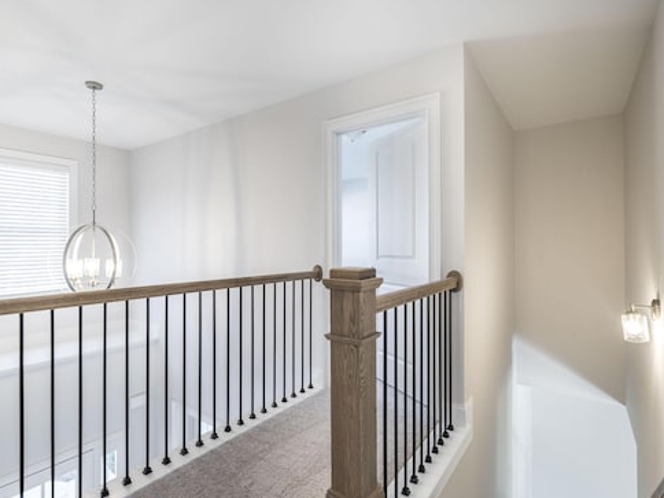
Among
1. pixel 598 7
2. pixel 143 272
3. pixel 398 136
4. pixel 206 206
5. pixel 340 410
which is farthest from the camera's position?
pixel 143 272

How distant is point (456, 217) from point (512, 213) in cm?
173

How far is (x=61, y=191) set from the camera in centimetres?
431

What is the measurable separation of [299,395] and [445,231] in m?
1.65

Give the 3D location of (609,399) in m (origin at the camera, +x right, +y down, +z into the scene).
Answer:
(2.54, 1.38, 3.58)

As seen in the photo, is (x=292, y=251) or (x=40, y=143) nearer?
(x=292, y=251)

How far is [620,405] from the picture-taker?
3.60 meters

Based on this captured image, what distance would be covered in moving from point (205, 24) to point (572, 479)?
213 inches

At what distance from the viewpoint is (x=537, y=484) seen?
4.42m

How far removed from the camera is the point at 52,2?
6.36ft

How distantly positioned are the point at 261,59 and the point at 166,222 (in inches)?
100

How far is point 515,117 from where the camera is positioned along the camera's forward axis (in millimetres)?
3559

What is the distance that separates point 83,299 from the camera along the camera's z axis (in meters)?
1.56

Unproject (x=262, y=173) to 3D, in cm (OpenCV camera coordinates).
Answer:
(-63, -69, 343)

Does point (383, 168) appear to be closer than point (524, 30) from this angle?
No

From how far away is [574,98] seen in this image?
3.10 m

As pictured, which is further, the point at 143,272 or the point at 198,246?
the point at 143,272

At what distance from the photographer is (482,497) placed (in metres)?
2.84

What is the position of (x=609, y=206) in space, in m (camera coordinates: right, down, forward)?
(2.49, -0.39, 3.47)

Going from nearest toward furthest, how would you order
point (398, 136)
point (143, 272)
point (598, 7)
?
point (598, 7), point (398, 136), point (143, 272)

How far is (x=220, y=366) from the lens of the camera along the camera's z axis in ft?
12.3

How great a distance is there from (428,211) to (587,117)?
220cm

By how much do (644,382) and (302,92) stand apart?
3.28 m
